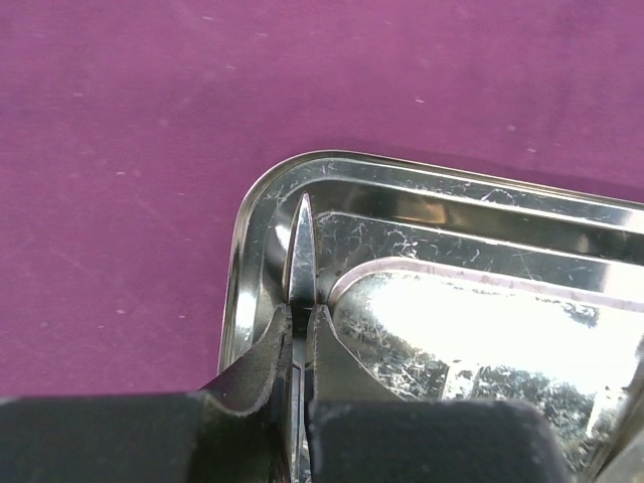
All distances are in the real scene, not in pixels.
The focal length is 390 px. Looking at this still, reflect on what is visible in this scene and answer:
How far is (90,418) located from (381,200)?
0.394 ft

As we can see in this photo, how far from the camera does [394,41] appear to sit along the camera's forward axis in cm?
13.0

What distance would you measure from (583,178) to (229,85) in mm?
128

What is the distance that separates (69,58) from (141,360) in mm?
117

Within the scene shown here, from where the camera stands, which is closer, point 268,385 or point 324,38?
point 268,385

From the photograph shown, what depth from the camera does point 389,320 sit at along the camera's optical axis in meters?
0.149

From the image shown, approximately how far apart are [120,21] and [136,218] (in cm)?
6.9

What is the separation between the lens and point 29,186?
5.85 inches

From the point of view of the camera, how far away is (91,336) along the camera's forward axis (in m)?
0.160

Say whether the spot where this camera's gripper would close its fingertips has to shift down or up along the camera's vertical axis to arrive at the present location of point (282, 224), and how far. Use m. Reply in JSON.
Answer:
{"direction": "up", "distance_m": 0.032}

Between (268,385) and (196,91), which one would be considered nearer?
(268,385)

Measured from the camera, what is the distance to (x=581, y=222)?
0.447ft

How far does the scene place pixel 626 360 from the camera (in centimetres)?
14.4

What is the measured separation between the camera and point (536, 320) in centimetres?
14.4

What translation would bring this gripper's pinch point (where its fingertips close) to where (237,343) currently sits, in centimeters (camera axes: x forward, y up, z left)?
(0.5, -1.4, 2.7)

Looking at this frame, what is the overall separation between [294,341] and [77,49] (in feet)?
0.416

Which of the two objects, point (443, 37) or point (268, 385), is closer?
point (268, 385)

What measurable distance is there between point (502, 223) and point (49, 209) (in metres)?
0.170

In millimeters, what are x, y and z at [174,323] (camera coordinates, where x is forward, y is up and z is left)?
(156, -31, 62)

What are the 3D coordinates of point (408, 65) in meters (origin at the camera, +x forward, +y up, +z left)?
(0.132, 0.060, -0.027)

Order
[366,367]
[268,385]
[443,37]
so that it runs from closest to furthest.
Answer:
1. [268,385]
2. [443,37]
3. [366,367]

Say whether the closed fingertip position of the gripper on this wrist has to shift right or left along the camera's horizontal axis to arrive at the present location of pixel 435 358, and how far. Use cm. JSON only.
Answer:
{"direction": "right", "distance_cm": 4.9}

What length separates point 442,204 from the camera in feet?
0.459

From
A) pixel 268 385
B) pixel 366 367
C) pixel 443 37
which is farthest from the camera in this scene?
pixel 366 367

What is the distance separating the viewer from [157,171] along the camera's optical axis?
144 mm

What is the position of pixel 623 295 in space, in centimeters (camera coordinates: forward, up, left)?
(14.0, -1.8, -10.7)

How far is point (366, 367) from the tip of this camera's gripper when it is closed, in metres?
0.033
